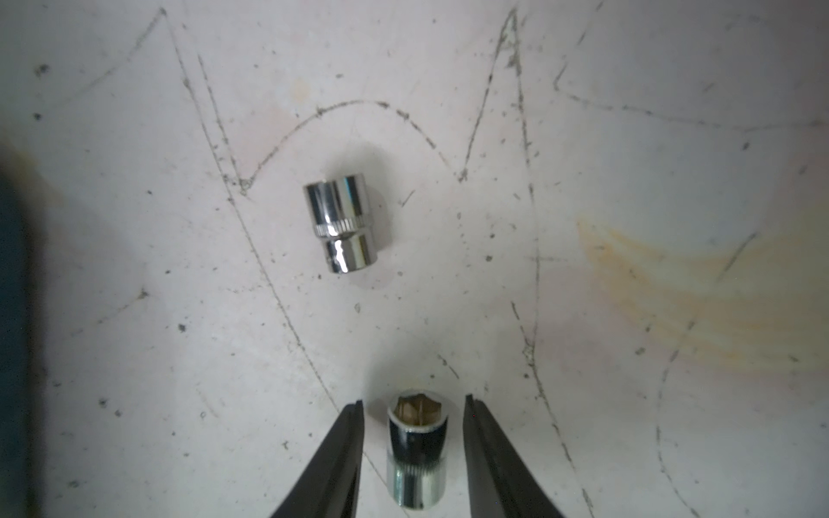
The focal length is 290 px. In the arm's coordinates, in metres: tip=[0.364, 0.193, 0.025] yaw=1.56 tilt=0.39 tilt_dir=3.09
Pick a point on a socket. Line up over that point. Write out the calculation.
Socket: at (418, 452)
Where the gripper would land: (411, 419)
Gap right in the image ≈ 0.001 m
Gap up in the image ≈ -0.005 m
Image right, in the arm's axes = (cos(yaw), sin(yaw)) = (cos(1.56), sin(1.56)) = (0.011, 1.000)
Image up, in the arm's axes = (-sin(yaw), cos(yaw)) = (-1.000, 0.011)
Move = gap right × image right + gap up × image up = 0.001 × (0.011, 1.000) + (-0.005) × (-1.000, 0.011) = (0.005, 0.001) m
Goal = tip + move = (0.364, 0.193) + (0.005, 0.001) = (0.369, 0.194) m
Length of the move = √(0.005² + 0.001²) = 0.005 m
Lined up already (within 0.02 m)? 0.005 < 0.02, so yes
